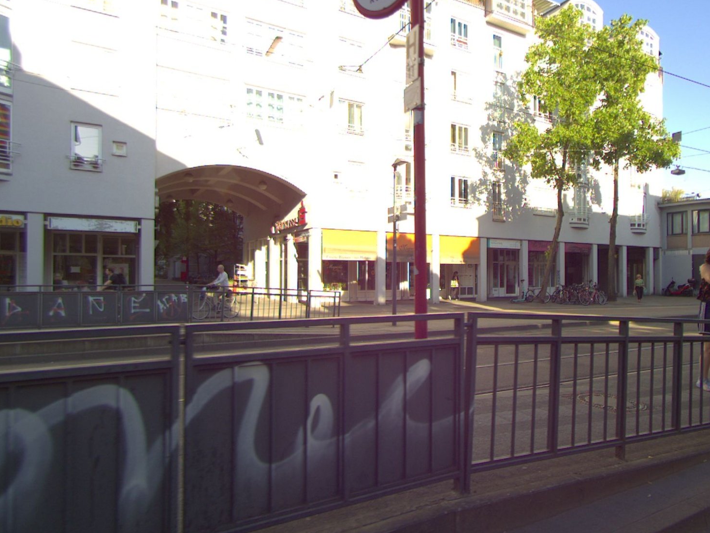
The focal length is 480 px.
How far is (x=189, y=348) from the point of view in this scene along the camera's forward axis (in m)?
9.45

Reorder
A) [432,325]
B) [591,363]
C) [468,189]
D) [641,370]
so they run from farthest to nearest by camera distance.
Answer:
[468,189] > [591,363] > [641,370] > [432,325]

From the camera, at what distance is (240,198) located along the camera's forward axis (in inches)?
1220

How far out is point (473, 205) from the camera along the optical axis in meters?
25.9

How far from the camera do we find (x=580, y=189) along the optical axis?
29986 millimetres

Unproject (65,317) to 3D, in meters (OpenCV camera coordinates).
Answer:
(-6.10, 1.03, 10.53)

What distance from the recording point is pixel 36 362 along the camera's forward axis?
27.6 ft

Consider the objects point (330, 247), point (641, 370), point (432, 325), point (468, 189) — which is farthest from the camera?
point (468, 189)

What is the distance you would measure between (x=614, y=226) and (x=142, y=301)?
1221 inches

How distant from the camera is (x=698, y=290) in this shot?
5393 mm

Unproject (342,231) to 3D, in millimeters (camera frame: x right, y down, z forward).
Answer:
(-524, -1555, 22207)

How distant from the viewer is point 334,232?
22.0 metres

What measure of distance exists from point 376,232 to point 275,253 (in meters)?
6.50

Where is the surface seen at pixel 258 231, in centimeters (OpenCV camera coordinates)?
(-562, -194, 2838)

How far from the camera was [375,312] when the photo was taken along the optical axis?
18850mm

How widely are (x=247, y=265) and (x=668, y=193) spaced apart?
113 feet

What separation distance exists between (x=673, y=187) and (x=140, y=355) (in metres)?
43.1

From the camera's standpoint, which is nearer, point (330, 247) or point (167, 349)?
point (167, 349)

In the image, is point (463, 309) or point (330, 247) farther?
point (330, 247)

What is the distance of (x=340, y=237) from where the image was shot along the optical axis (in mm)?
22155

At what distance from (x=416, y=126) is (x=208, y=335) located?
8.13 meters

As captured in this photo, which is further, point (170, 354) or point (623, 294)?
point (623, 294)

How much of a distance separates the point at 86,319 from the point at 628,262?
40406 millimetres
